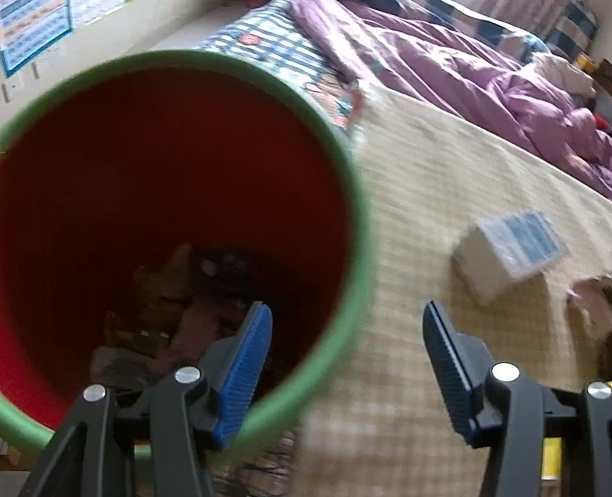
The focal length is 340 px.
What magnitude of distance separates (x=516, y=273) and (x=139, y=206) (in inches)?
11.70

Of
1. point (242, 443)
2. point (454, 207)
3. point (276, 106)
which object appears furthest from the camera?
point (454, 207)

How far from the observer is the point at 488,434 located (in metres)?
0.056

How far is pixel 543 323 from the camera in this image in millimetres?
223

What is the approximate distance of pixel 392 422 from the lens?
163 mm

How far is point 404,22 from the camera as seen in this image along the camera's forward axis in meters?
1.241

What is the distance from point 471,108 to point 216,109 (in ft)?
3.386

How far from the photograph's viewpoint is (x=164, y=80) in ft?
0.642

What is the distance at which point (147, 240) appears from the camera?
11.66 inches

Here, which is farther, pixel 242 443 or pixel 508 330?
pixel 508 330

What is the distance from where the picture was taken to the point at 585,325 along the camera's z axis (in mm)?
220

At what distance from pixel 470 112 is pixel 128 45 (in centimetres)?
173.2

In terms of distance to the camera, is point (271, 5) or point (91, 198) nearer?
point (91, 198)

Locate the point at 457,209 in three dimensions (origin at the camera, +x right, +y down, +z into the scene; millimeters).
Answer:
(129, -33, 266)

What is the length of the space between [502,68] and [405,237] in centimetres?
141.1

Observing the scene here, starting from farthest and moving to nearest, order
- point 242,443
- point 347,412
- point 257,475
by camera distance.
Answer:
point 347,412
point 257,475
point 242,443

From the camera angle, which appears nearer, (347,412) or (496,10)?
(347,412)

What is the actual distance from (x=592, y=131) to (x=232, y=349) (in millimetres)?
1458

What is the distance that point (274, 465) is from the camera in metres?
0.140

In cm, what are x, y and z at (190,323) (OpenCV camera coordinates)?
(-10.8, 7.0, 29.4)

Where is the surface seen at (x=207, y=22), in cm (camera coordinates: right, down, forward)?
(-74.1, -153.5, 188.3)

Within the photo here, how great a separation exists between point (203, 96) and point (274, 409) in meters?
0.199

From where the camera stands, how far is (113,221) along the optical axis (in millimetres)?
259
